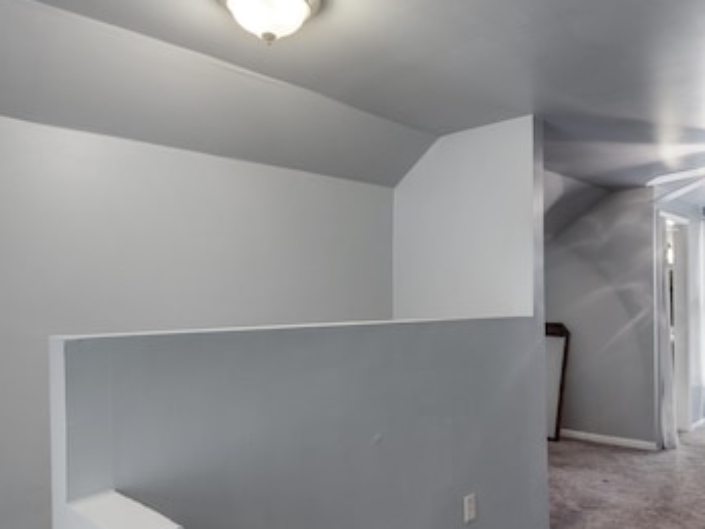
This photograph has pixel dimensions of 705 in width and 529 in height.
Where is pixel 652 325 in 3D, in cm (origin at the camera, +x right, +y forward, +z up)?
(261, 492, -53)

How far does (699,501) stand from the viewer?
143 inches

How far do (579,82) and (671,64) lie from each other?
15.1 inches

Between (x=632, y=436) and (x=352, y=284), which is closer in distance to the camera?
(x=352, y=284)

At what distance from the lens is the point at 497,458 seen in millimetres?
2852

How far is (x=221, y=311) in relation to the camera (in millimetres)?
3101

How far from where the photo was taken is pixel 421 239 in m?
3.68

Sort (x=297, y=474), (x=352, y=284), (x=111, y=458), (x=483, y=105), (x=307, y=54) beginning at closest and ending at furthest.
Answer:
(x=111, y=458), (x=297, y=474), (x=307, y=54), (x=483, y=105), (x=352, y=284)

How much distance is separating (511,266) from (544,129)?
0.86 meters

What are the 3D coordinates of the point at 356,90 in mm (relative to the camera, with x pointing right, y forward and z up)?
(32, 2889, 820)

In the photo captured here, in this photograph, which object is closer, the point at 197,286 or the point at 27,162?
the point at 27,162

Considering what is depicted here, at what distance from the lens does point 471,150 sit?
3.41 m

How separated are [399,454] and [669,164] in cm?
320

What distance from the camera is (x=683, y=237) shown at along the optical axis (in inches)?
225

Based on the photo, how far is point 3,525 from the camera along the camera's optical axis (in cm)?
235

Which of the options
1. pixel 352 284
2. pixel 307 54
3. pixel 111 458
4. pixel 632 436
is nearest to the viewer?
pixel 111 458

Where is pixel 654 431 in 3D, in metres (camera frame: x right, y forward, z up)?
(2.63, 4.86, -1.45)

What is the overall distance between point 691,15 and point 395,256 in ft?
7.18

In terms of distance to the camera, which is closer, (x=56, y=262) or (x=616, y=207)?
(x=56, y=262)

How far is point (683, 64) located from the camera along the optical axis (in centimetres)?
244

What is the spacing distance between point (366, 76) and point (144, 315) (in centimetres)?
149

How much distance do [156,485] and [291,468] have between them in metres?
0.48

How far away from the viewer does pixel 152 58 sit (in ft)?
8.11
